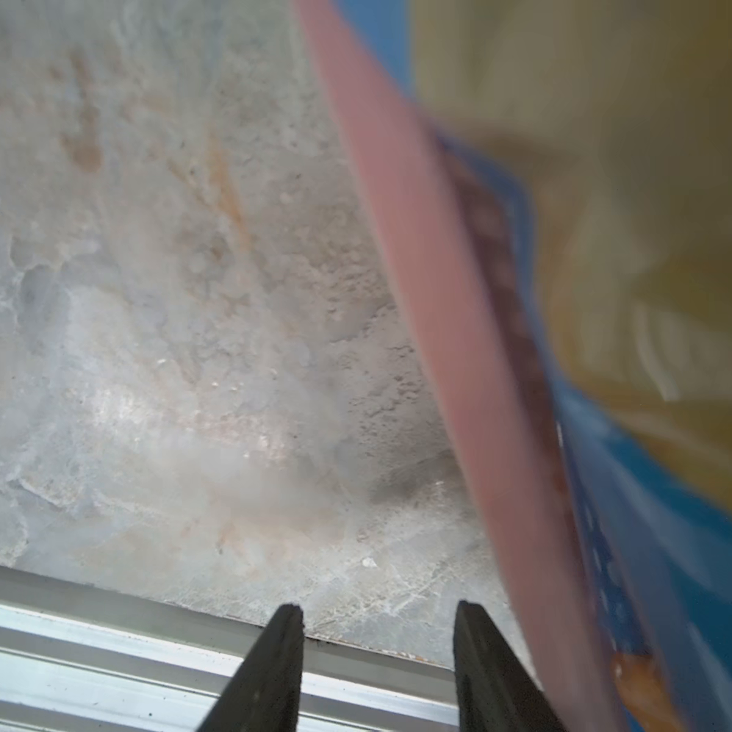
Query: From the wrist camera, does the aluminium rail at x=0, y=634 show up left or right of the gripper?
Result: Left
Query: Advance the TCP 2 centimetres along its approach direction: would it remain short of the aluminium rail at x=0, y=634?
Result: Yes
